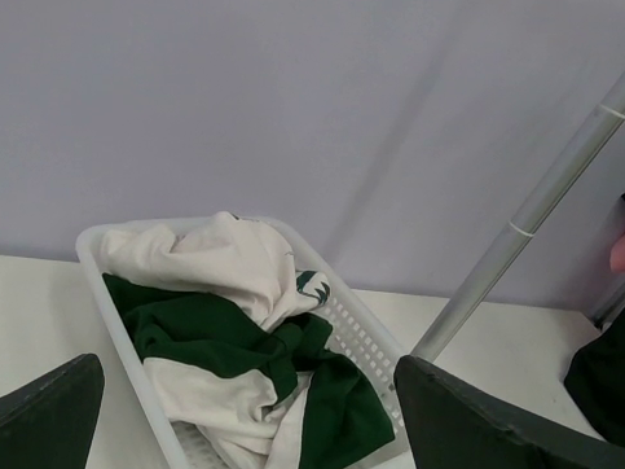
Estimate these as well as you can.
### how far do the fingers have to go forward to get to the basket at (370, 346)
Approx. 0.223 m.

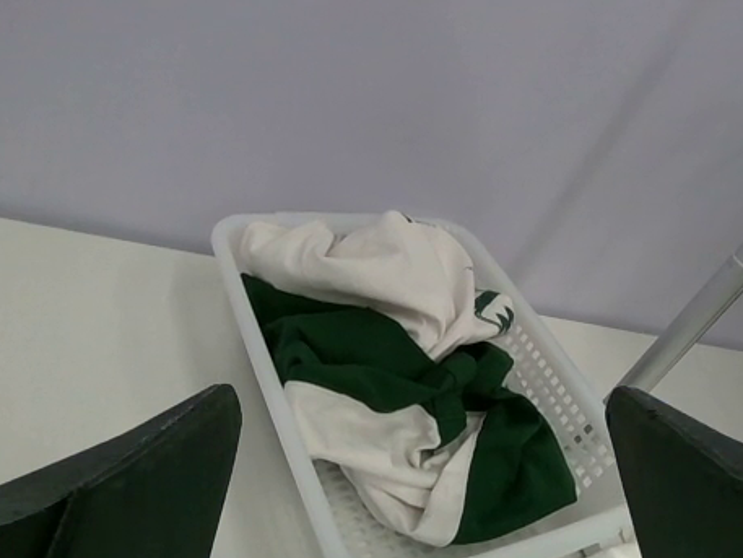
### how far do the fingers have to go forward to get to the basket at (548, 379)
Approx. 0.237 m.

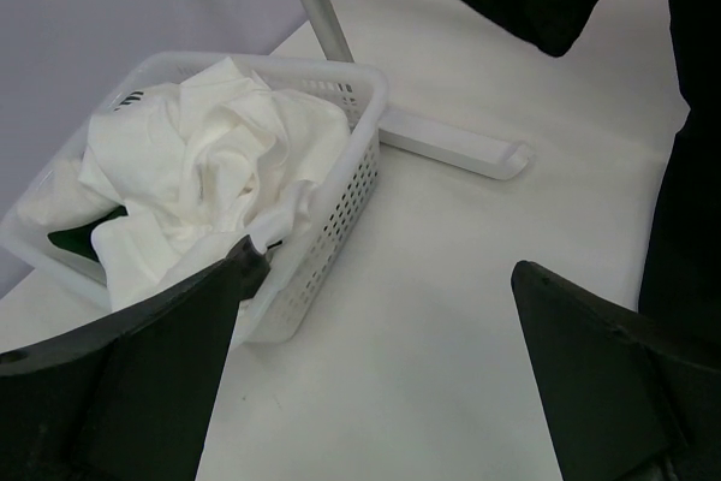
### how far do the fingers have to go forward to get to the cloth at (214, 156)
Approx. 0.175 m.

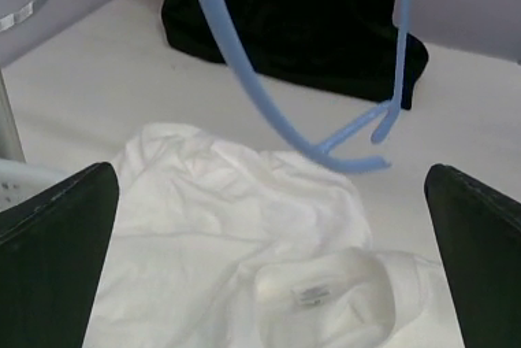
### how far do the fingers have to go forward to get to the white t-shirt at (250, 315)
Approx. 0.058 m.

